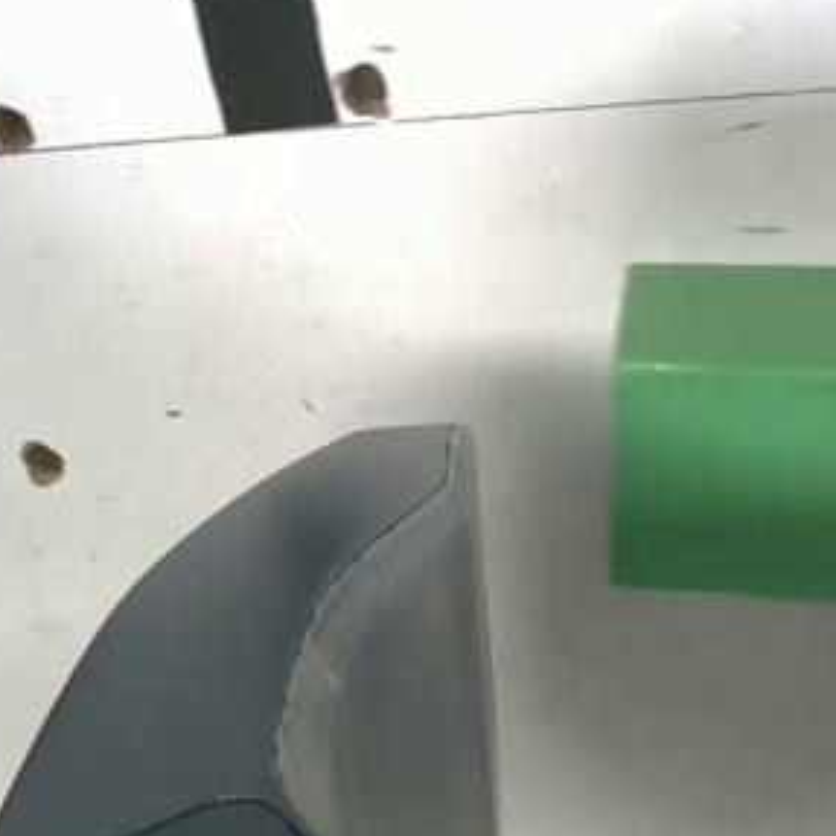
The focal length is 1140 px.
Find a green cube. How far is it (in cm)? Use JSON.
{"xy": [758, 432], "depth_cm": 15.7}
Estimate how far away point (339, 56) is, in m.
0.178
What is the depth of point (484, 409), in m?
0.208
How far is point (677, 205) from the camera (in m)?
0.182
